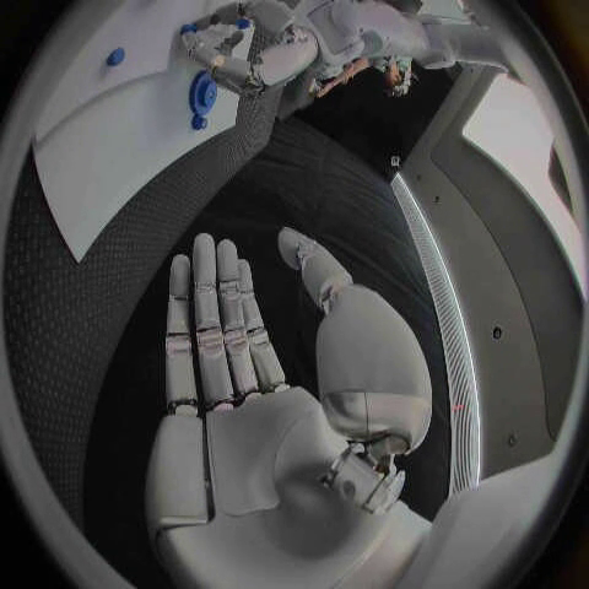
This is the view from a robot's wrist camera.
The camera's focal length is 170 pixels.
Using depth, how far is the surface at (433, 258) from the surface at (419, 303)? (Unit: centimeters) 60.0 centimeters
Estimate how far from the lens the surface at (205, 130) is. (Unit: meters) Close to 0.225 meters.
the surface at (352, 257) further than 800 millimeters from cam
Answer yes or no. yes
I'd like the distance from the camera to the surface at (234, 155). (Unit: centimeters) Around 40.6 centimeters.
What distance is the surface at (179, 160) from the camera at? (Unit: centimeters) Maybe 20.2 centimeters.
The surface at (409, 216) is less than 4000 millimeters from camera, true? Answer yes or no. yes
